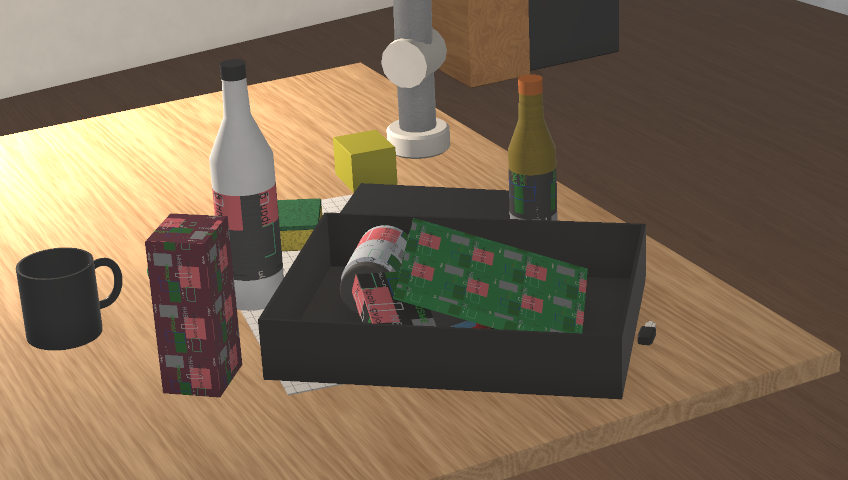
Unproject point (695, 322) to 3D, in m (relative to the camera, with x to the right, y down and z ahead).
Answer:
(0.316, 0.096, 2.083)

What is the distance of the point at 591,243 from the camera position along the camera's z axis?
2178mm

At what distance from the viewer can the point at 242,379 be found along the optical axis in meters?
2.007

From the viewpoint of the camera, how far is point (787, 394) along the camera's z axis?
3.556m

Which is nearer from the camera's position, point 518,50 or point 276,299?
point 276,299

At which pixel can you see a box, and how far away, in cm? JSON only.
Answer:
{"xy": [365, 159], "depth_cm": 247.9}

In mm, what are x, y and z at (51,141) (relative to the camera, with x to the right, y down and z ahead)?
(-569, -151, 2738)

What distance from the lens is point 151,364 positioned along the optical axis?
205.0 cm

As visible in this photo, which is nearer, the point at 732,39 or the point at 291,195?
the point at 291,195

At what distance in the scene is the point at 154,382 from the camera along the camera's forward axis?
2010 millimetres

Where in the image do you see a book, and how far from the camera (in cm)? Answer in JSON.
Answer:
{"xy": [489, 282], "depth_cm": 205.3}

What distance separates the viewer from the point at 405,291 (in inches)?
78.71

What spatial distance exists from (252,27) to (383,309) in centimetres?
395.5

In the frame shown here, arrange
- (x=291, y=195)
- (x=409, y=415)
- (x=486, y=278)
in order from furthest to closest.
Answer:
(x=291, y=195) → (x=486, y=278) → (x=409, y=415)

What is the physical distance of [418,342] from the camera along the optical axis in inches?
76.44

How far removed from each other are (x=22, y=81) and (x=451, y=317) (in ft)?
11.864

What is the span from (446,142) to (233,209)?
1.885ft

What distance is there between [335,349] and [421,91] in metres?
0.701

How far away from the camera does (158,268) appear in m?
1.920
